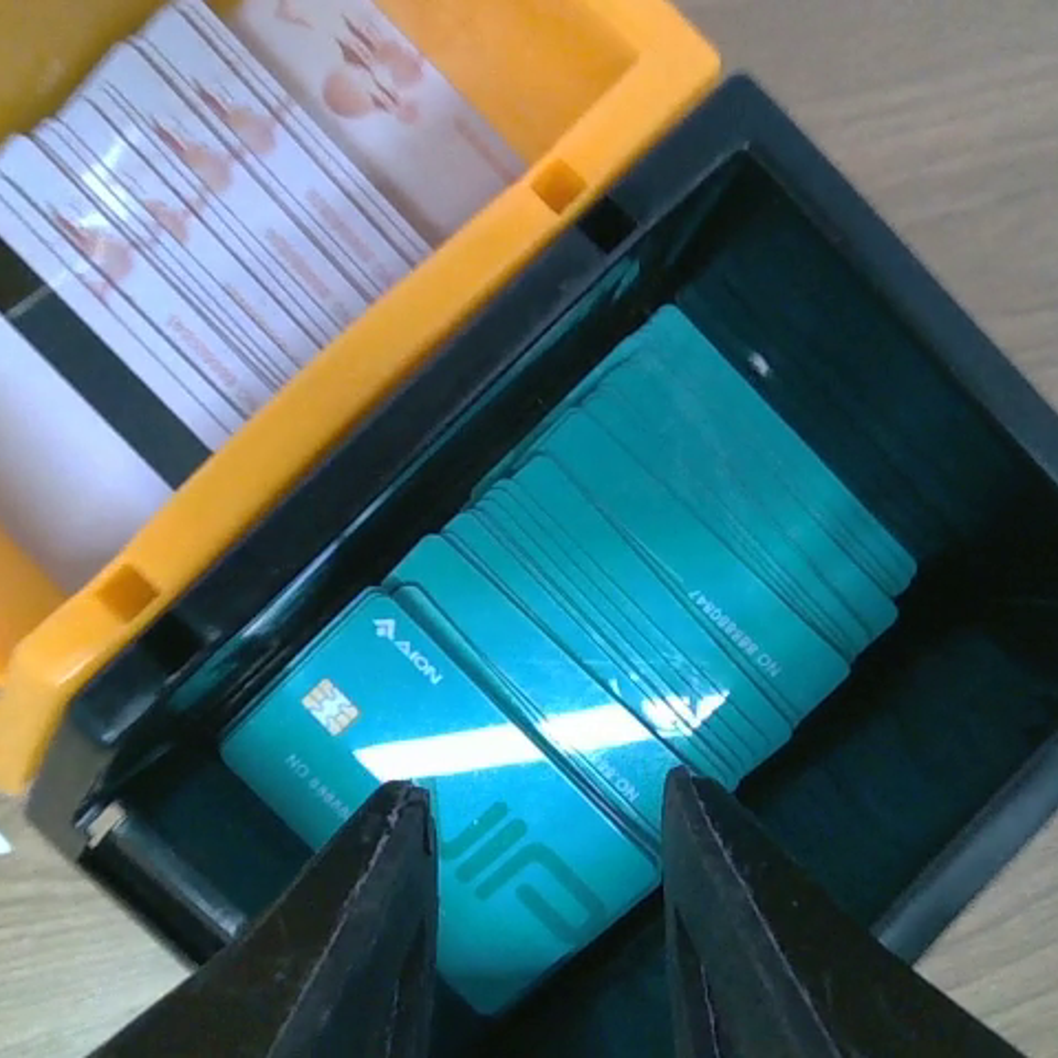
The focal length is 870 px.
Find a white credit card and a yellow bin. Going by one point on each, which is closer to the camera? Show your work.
White credit card: pixel (426, 148), depth: about 19.5 cm
Yellow bin: pixel (583, 82), depth: about 15.5 cm
Depths: 15.5 < 19.5
Closer to the camera: yellow bin
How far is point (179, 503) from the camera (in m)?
0.125
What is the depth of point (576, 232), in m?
0.132
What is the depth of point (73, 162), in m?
0.185
